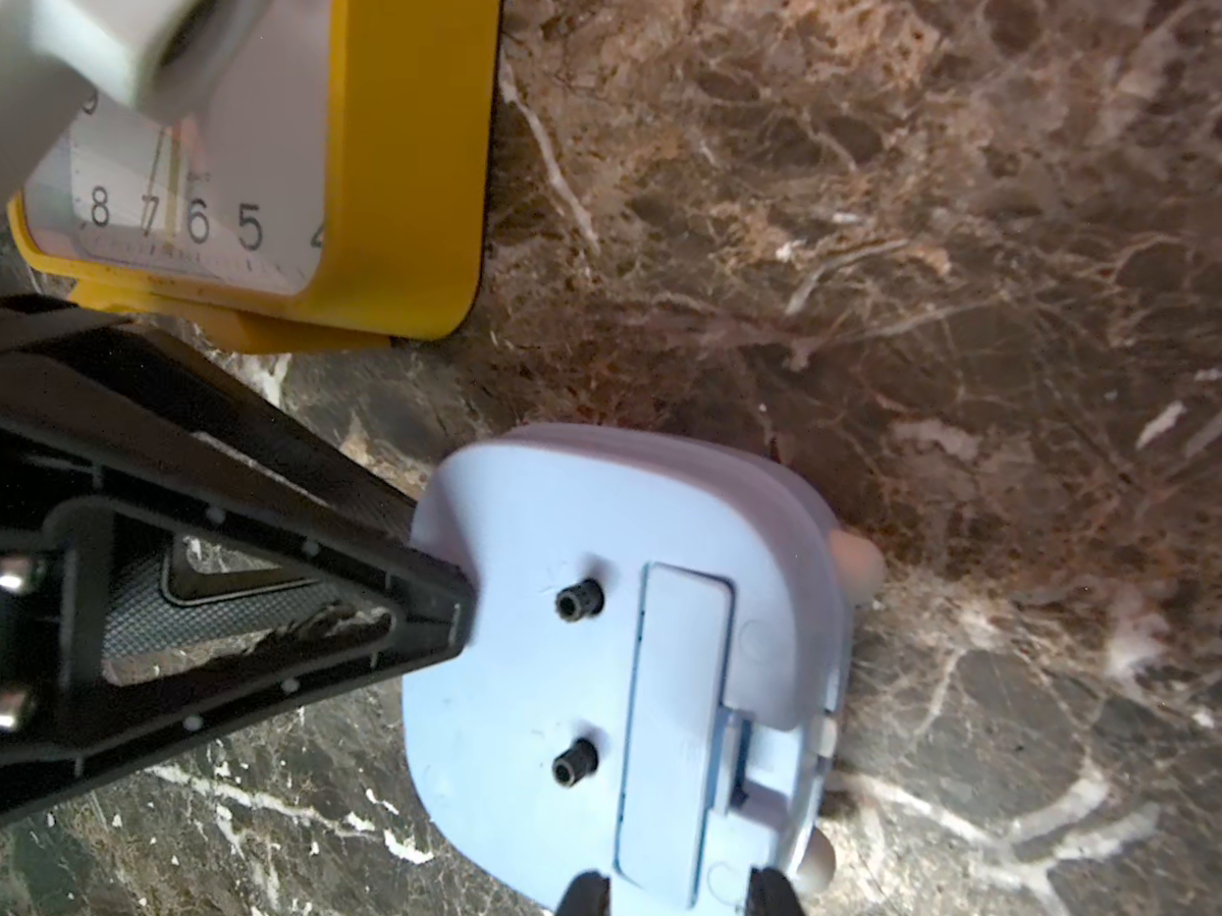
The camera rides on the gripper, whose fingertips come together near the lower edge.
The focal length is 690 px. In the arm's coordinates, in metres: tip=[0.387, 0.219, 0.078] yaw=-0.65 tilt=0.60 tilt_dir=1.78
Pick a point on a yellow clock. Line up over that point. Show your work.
Yellow clock: pixel (281, 219)
Going straight down, the gripper lands at: (742, 815)
Error right in the picture: about -0.124 m
Error up in the picture: about 0.110 m
Picture right, in the arm's axes = (cos(yaw), sin(yaw)) = (cos(-0.65), sin(-0.65)) = (0.796, -0.605)
Picture up, in the arm's axes = (-sin(yaw), cos(yaw)) = (0.605, 0.796)
Move = error right * picture right + error up * picture up = -0.124 * (0.796, -0.605) + 0.110 * (0.605, 0.796) = (-0.032, 0.163) m
New position = tip + move = (0.387, 0.219) + (-0.032, 0.163) = (0.355, 0.382) m
Distance to move = sqrt((-0.032)^2 + 0.163^2) = 0.166 m
Lined up before moving (within 0.02 m)? 0.166 >= 0.02, so no
